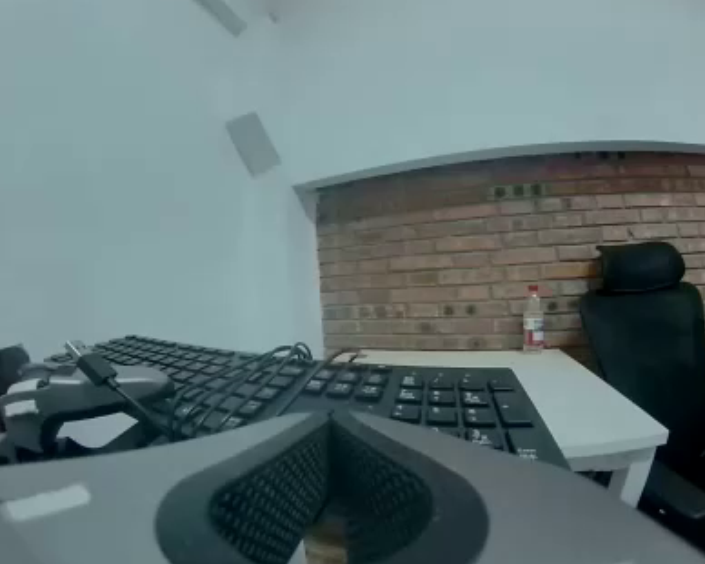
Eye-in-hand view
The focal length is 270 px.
- the surface at 295,175 depth (centimeters): 107.4
- depth at the surface at 449,270 (centimeters): 98.3
- front-most of the surface at 500,106, the surface at 338,55: surface at 500,106
- 3D distance between the surface at 500,106 and the surface at 386,244 (centimeters): 65.6
